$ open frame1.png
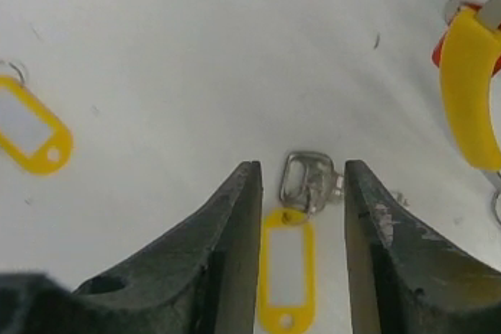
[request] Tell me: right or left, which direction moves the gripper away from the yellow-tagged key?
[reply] right
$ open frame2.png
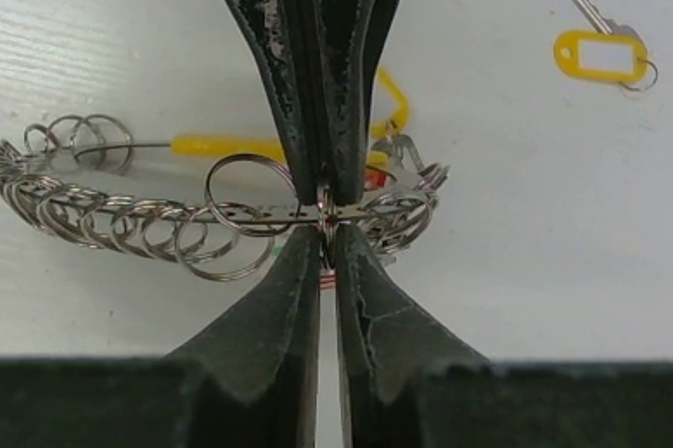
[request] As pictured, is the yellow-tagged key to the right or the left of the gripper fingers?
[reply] right
